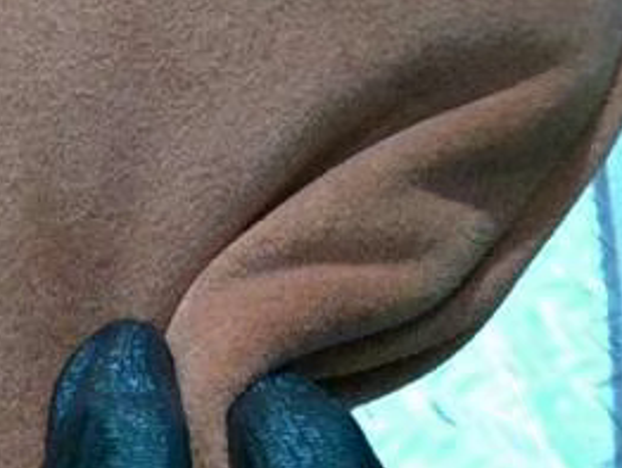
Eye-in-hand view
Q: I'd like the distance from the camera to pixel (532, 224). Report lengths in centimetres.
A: 13.2
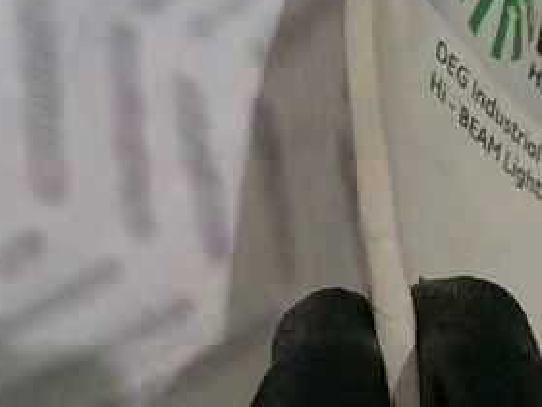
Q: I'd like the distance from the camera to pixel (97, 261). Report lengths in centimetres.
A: 13.4
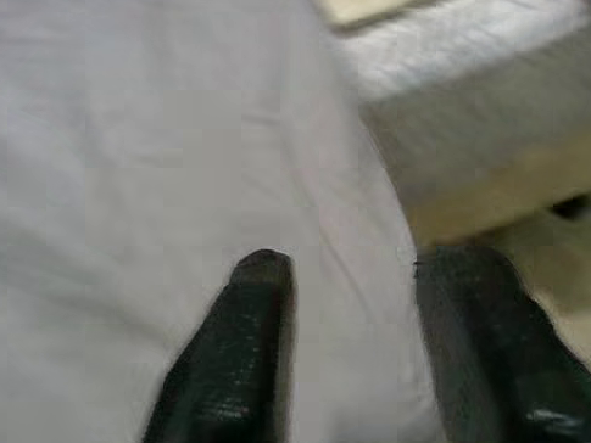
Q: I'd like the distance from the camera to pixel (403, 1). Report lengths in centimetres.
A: 41.6
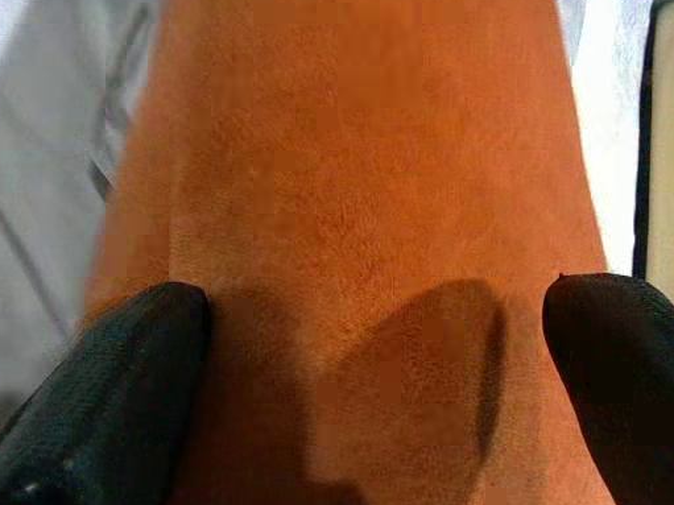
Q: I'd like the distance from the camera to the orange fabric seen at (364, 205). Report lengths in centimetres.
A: 10.3
